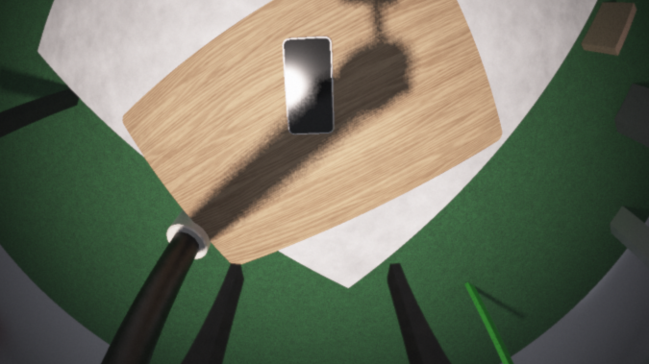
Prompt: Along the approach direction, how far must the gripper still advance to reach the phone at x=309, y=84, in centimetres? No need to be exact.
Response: Looking down the gripper's axis, the fingertips are behind the phone at x=309, y=84 by 28 cm.

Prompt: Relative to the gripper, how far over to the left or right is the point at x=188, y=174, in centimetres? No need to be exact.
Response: Relative to the jaws, the side-to-side position of the point at x=188, y=174 is 22 cm left.

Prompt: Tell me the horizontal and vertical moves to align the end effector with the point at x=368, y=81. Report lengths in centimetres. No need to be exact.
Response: Getting the TCP in line with the point at x=368, y=81 takes 8 cm right and 7 cm up.

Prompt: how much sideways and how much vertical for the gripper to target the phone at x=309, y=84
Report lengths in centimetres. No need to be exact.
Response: Centering the claw on the phone at x=309, y=84 means moving it 1 cm left and 7 cm up.

